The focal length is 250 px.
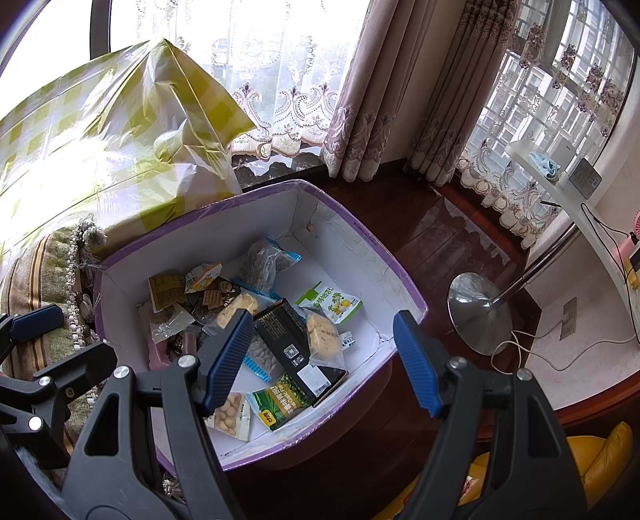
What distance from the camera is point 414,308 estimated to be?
0.848 feet

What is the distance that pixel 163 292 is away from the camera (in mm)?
263

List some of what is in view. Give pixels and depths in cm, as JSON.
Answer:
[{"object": "purple-rimmed box", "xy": [360, 230], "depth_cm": 30.3}]

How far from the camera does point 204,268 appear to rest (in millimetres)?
296

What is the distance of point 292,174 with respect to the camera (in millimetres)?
1144

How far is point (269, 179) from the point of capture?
1085 millimetres

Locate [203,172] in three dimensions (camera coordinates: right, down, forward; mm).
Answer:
(-150, -95, 270)

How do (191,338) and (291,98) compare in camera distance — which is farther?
(291,98)

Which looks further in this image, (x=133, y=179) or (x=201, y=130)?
(x=201, y=130)

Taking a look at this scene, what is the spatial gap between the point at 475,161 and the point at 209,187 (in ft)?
5.04

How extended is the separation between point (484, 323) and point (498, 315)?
0.11 metres

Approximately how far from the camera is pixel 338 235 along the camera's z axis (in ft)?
1.10

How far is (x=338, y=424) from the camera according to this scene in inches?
9.25

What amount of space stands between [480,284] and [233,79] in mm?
1404

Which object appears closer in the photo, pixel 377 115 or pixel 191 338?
pixel 191 338

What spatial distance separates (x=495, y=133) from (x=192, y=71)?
153.6 cm

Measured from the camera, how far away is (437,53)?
2.792 ft

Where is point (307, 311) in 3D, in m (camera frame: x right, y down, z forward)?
(-0.021, 0.080, 0.312)
